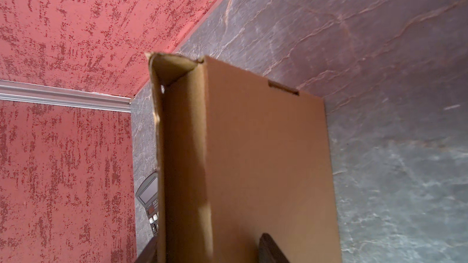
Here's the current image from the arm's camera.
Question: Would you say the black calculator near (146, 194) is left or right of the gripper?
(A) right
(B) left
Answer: B

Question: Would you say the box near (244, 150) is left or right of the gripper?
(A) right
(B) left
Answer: A

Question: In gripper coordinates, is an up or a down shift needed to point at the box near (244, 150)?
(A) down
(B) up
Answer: B

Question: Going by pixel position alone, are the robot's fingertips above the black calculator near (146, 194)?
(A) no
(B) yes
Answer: A

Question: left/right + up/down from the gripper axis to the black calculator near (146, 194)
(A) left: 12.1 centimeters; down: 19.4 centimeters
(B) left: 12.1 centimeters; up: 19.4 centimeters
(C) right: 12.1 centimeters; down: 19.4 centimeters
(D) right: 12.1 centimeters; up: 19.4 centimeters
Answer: A

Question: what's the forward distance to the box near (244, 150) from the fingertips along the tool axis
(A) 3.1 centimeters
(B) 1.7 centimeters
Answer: B

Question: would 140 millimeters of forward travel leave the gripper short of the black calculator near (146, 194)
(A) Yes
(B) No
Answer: A

